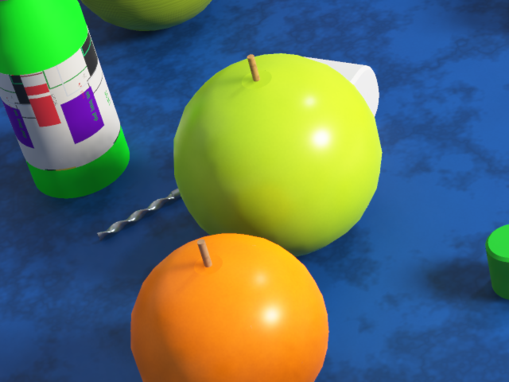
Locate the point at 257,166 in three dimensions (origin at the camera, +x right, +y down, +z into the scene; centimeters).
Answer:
(0.1, -0.8, 55.1)

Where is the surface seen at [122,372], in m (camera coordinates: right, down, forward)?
(-0.048, 0.065, 0.570)

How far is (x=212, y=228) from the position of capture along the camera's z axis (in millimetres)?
574

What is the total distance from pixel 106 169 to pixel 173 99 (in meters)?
0.058

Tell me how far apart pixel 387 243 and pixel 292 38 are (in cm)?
15.0

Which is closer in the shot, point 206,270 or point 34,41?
point 206,270

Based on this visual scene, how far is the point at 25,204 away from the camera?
659 millimetres

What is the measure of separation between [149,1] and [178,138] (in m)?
0.141

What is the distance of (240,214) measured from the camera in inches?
22.02

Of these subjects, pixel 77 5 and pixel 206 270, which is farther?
pixel 77 5

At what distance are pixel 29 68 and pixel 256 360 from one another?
0.578ft

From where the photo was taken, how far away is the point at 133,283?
0.606 meters

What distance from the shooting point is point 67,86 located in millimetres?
623

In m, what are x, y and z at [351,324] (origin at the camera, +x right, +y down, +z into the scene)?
(0.034, 0.047, 0.564)

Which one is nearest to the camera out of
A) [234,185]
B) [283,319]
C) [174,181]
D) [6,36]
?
[283,319]

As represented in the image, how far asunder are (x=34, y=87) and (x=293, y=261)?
0.501 ft

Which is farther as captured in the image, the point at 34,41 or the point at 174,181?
the point at 174,181

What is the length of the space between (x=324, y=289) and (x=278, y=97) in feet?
0.244

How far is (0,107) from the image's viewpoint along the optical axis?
718 mm

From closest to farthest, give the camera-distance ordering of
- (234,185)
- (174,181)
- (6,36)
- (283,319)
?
(283,319) < (234,185) < (6,36) < (174,181)

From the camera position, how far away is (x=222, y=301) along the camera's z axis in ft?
1.644

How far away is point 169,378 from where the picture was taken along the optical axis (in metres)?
0.507

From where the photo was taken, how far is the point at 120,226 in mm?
631
